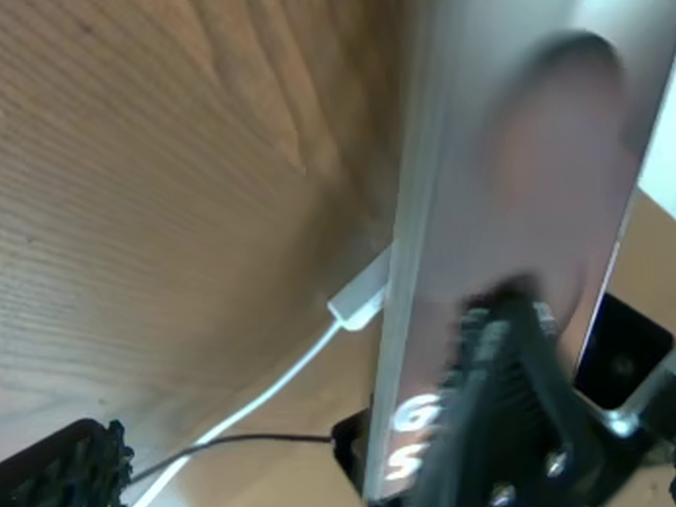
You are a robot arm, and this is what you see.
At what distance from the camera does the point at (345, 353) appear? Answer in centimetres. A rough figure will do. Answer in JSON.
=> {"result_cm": 73}
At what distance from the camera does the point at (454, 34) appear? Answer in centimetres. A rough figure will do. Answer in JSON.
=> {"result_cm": 11}
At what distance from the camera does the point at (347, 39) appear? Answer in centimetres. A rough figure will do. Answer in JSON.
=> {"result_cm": 27}
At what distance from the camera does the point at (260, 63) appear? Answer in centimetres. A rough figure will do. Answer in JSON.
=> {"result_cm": 25}
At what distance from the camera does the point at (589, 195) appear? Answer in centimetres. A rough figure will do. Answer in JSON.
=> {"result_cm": 15}
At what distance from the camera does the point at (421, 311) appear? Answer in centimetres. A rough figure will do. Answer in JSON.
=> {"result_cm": 15}
